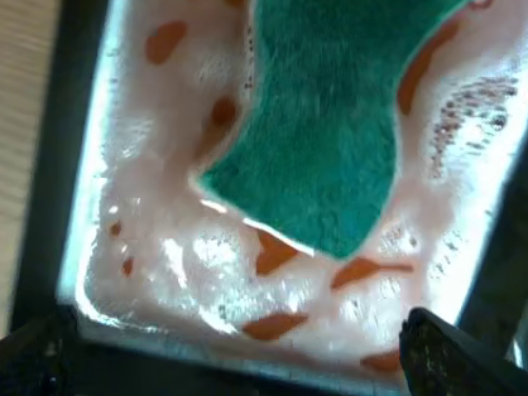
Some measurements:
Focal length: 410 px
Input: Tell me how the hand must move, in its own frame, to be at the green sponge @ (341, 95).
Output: The green sponge @ (341, 95) is 0.036 m right, 0.037 m up and 0.073 m forward.
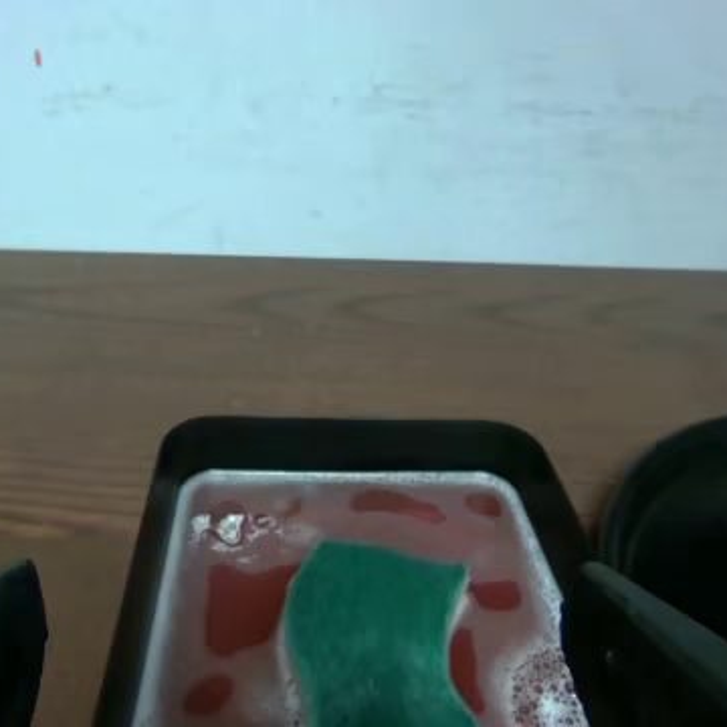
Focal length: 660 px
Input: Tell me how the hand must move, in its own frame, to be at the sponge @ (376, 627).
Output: The sponge @ (376, 627) is 0.026 m right, 0.122 m down and 0.104 m forward.
